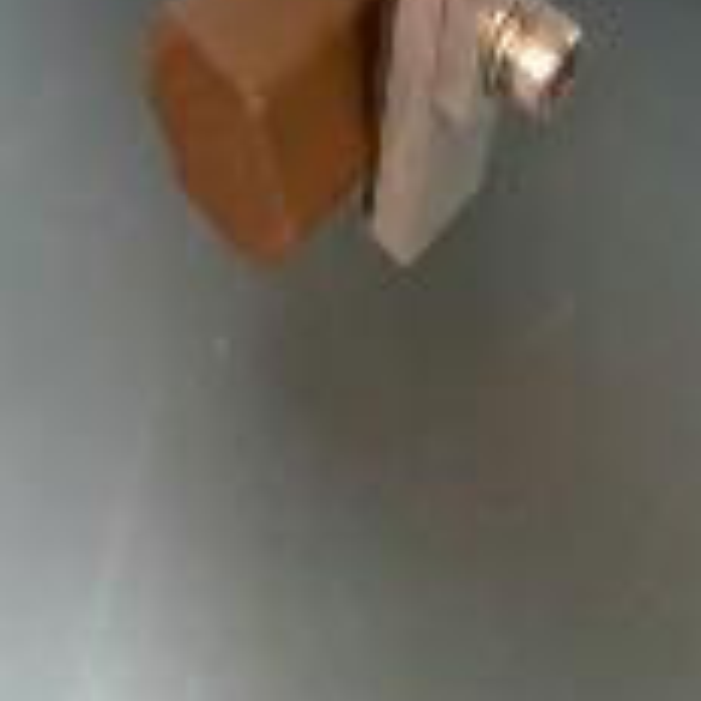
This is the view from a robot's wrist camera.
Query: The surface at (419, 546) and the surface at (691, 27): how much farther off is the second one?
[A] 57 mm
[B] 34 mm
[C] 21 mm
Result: [A]
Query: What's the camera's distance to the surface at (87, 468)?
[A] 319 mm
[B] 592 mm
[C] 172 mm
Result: [C]
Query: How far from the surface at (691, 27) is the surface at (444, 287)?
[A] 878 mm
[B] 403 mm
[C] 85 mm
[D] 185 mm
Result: [C]
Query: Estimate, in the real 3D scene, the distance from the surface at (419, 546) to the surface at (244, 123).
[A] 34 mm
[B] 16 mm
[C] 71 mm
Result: [C]
